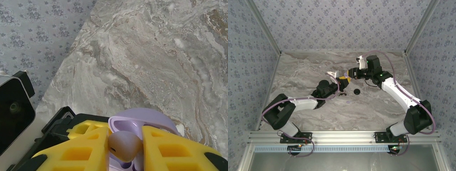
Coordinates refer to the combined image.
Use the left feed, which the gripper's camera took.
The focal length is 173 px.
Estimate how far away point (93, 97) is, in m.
0.486
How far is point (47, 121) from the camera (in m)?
0.590
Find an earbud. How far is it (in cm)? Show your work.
Pixel: (124, 146)
Edge pixels: (121, 160), (138, 137)
Size in the image = √((138 − 121)² + (160 − 137)²) = 29 px
True size ≈ 1.4 cm
Depth = focal length × true size ÷ size in the image = 173 × 1.4 ÷ 29 = 8.4 cm
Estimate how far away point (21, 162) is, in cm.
12.5
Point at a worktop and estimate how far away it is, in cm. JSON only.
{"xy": [167, 43], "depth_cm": 39.6}
